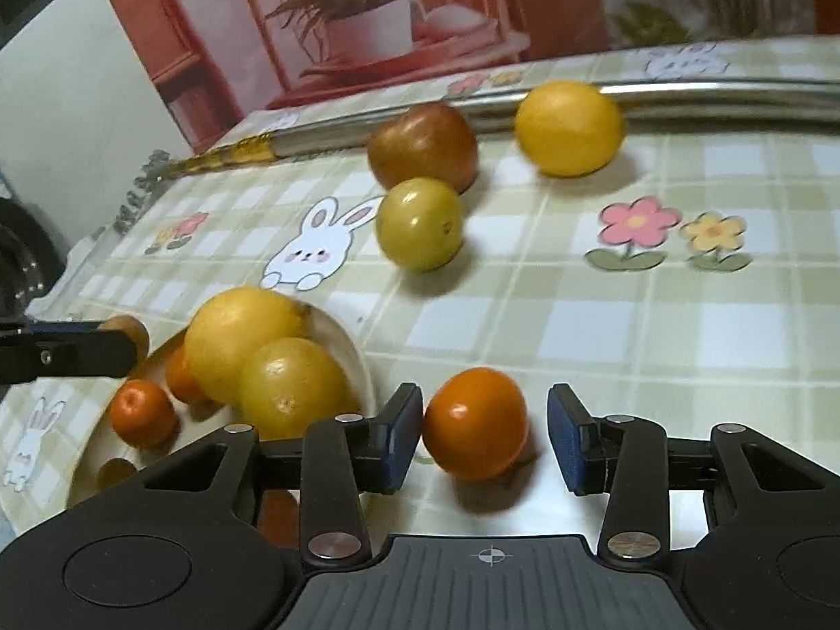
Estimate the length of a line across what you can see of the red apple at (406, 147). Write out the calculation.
Physical size ≈ 6.6 cm
Edge pixels: (366, 147), (477, 147)
Size in pixels = 477 - 366 = 111 px
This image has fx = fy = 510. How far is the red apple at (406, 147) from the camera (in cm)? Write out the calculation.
Depth = focal length * physical size / size in pixels = 510 * 6.6 / 111 = 30.3 cm
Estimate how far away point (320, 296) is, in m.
0.29
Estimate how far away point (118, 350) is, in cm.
16.4
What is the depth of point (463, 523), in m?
0.17
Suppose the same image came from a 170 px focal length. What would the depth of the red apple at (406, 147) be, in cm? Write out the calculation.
Depth = focal length * physical size / size in pixels = 170 * 6.6 / 111 = 10.1 cm
